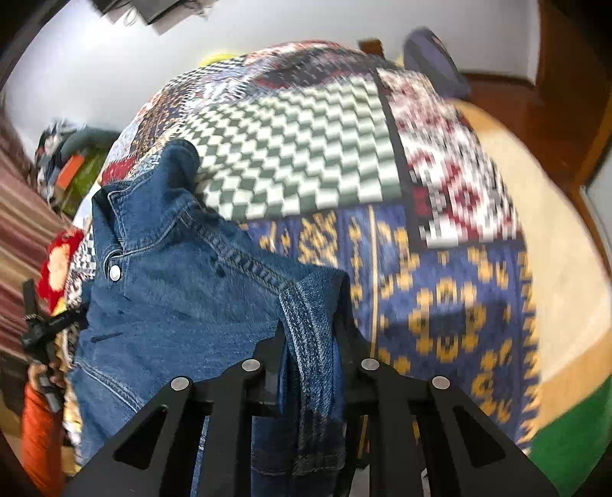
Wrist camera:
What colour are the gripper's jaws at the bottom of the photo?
The gripper's jaws are black.

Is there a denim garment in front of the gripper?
Yes, a denim garment is right in front of the gripper.

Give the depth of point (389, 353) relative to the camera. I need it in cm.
Estimated at 11.4 cm.

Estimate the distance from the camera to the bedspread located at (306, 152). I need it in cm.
Depth: 19.4 cm.

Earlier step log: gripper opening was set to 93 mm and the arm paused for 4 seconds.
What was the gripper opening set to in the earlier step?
93 mm

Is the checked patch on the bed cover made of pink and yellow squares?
No, the checked patch is made of dark green and white squares.

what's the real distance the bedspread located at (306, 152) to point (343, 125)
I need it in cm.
They're about 4.7 cm apart.

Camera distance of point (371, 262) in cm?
Depth: 13.4 cm.

